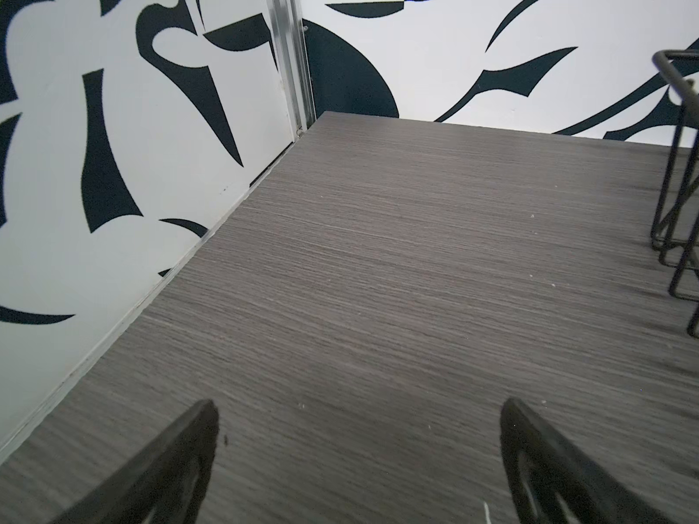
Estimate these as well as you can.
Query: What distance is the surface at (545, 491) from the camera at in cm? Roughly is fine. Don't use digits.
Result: Eight centimetres.
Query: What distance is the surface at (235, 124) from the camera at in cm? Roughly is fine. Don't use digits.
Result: Thirty-seven centimetres.
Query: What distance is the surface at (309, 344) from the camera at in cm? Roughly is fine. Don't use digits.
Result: Twenty centimetres.
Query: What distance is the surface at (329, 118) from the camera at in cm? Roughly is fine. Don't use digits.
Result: Forty-two centimetres.
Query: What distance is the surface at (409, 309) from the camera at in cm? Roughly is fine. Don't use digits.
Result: Twenty-one centimetres.
